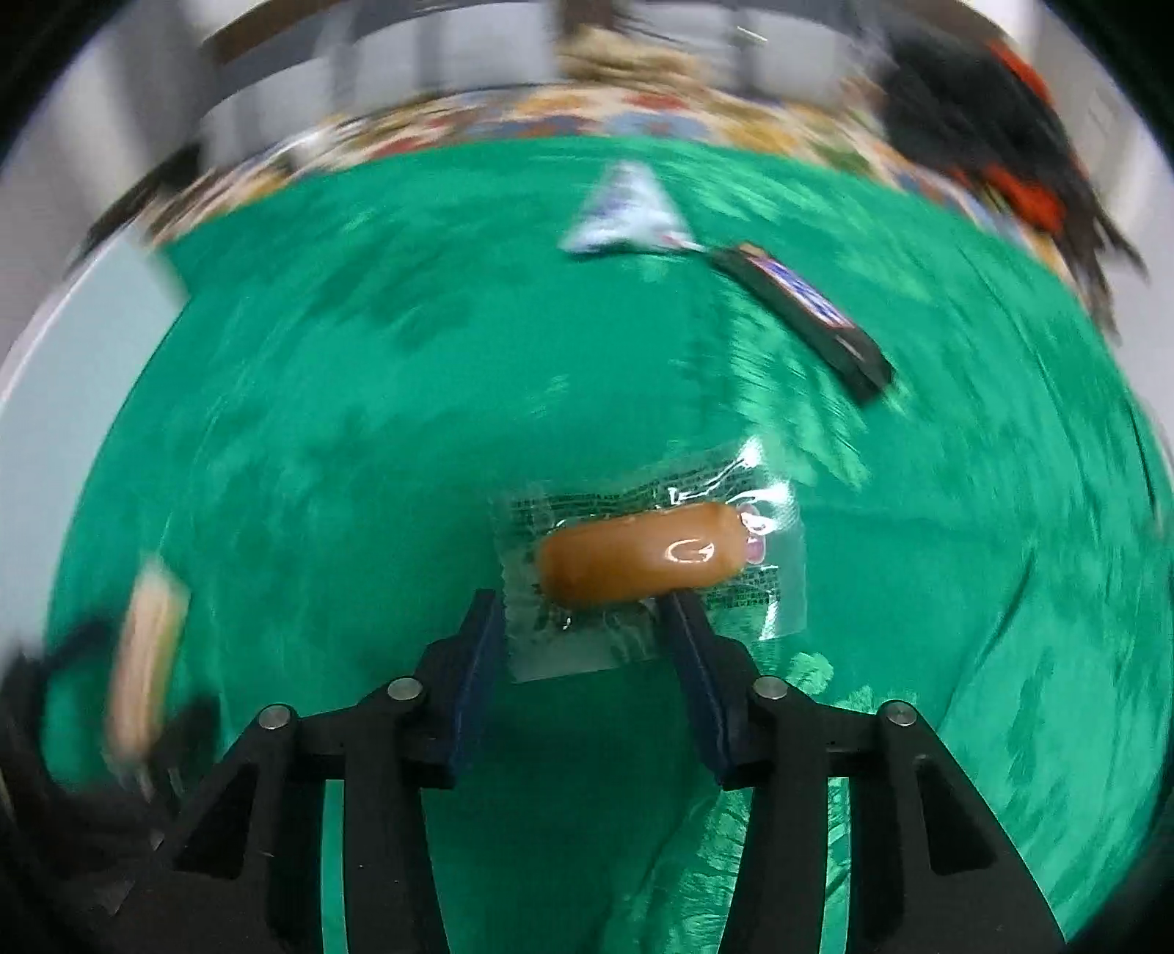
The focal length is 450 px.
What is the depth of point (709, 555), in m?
0.11
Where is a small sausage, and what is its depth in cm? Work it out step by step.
Pixel: (695, 544)
Opposite edges: (539, 574), (750, 536)
Size in the image = sqrt((750 - 539)**2 + (574 - 536)**2) = 214 px
Physical size ~ 5.8 cm
Distance = focal length * physical size / size in the image = 450 * 5.8 / 214 = 12.2 cm
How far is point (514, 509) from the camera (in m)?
0.15
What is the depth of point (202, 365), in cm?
20.4
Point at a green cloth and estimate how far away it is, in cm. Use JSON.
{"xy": [389, 349], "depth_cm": 18.8}
